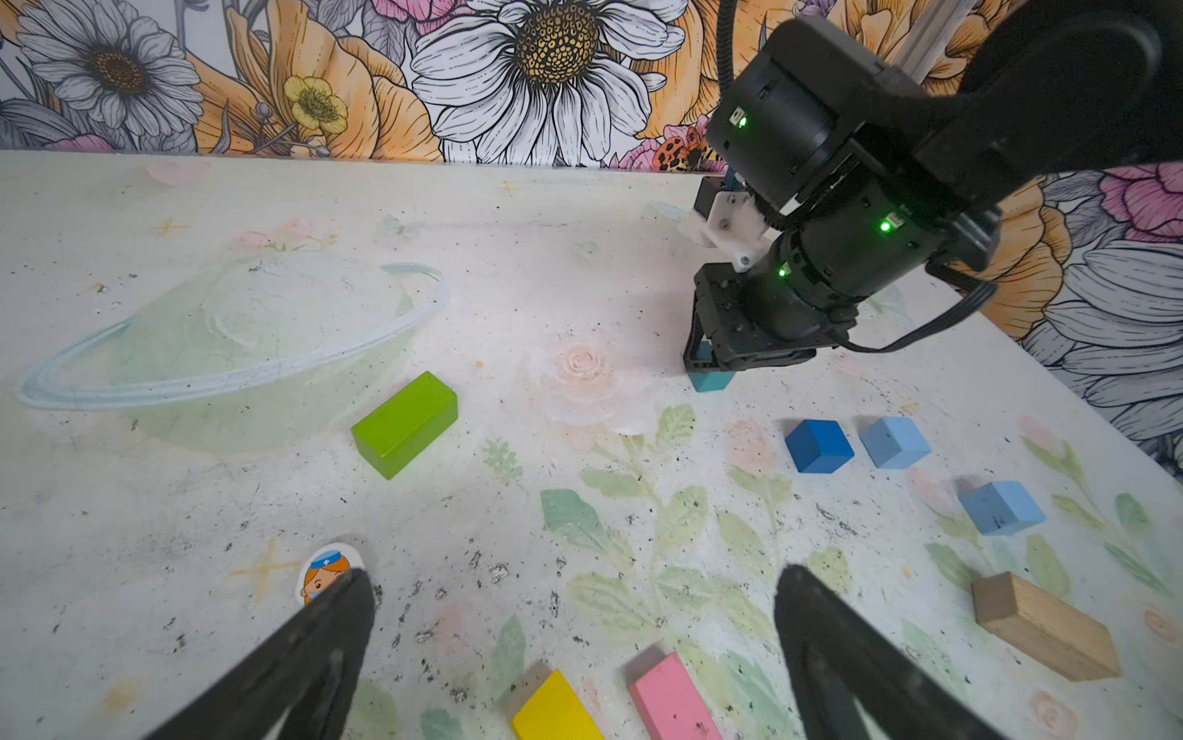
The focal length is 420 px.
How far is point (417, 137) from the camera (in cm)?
53.6
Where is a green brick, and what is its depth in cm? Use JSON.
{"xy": [405, 422], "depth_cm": 26.4}
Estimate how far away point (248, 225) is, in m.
0.392
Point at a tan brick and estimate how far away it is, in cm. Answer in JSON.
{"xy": [1045, 625], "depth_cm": 26.1}
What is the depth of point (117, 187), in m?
0.391
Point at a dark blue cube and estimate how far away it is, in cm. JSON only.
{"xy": [819, 447], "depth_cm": 31.6}
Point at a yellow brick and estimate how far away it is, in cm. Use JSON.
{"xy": [556, 708], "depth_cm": 20.1}
